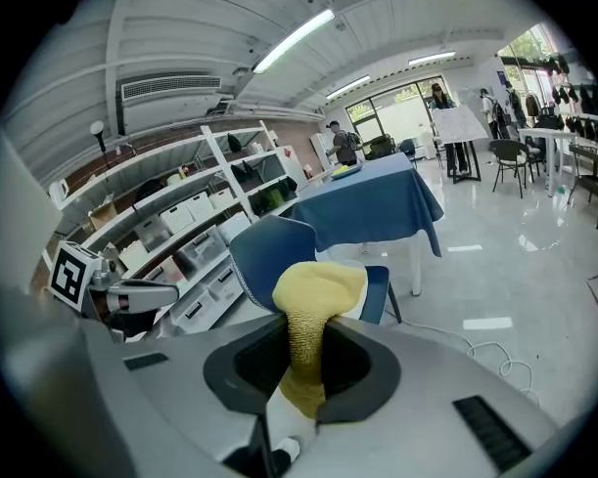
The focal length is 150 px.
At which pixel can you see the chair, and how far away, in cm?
(272, 258), 64.4 cm

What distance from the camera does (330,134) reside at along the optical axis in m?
4.699

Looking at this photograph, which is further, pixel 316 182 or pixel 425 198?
pixel 316 182

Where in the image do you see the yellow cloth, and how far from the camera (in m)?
[312,311], 0.089 m

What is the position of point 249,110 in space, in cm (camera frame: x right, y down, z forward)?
(-99.5, -251.8, 229.9)

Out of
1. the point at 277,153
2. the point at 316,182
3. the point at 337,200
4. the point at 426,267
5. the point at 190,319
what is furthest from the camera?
the point at 316,182

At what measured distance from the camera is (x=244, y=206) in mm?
1711

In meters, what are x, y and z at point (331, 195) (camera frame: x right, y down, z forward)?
(0.156, -0.214, 0.688)

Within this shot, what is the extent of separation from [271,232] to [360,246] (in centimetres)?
115.7

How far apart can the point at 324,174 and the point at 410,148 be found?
2230mm

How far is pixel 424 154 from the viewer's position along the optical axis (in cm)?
316.6

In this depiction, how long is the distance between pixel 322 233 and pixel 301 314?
79.2 centimetres

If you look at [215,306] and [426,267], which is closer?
[426,267]

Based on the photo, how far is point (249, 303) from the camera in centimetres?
156.5

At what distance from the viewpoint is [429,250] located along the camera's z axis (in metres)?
0.998

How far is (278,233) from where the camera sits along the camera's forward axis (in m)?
0.703

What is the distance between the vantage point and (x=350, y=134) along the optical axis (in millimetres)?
2576

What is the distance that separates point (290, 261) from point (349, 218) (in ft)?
1.196

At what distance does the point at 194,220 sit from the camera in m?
1.294
